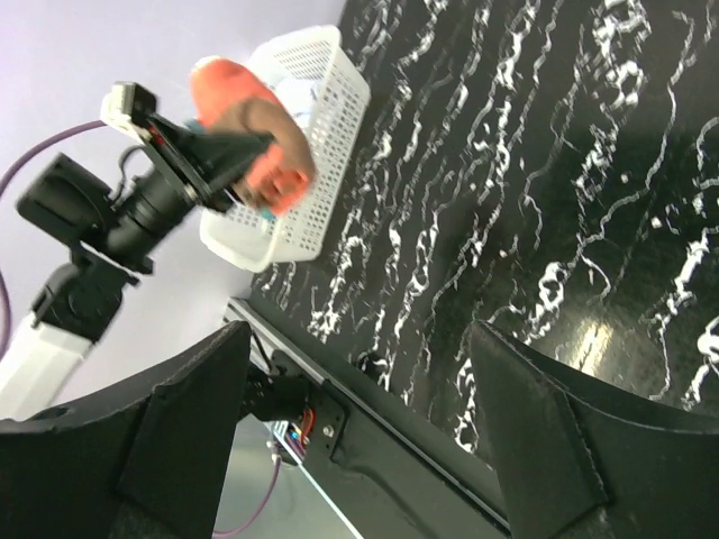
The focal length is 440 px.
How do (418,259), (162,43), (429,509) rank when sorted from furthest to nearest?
1. (162,43)
2. (418,259)
3. (429,509)

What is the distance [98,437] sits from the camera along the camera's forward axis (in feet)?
0.21

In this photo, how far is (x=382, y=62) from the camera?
0.65 metres

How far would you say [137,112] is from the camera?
0.43m

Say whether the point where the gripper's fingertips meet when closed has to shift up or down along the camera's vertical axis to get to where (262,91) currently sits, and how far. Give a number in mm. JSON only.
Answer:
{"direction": "up", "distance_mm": 192}

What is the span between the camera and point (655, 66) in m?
0.37

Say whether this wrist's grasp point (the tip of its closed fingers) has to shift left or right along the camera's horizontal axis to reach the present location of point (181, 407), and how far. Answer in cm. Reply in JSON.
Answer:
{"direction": "left", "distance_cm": 3.7}

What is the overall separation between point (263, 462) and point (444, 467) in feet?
1.11

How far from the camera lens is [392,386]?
0.52 metres

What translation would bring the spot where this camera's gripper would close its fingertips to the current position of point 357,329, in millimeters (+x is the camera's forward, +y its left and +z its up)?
(435, 6, -54)

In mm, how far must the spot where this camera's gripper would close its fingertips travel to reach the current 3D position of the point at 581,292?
304

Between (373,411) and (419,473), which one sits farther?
(373,411)

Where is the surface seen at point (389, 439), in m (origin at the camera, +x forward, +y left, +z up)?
(0.507, -0.029, -0.191)

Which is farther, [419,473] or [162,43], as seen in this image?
[162,43]

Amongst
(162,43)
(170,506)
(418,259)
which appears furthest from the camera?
(162,43)

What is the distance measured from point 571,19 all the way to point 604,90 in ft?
0.32

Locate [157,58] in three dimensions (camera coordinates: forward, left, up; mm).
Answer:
(668, 316, 330)

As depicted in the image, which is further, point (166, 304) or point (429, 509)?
point (166, 304)

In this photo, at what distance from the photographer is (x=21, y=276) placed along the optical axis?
64.9 cm

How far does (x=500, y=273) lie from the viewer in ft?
1.46

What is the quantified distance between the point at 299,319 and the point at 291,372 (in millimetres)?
81

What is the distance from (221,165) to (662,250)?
38.5 cm

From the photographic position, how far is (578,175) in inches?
15.99

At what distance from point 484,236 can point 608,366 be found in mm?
176

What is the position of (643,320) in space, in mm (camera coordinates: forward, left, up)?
(345, -221, -37)

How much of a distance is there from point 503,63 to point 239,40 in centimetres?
45.9

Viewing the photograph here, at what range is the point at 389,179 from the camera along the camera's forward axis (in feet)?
1.95
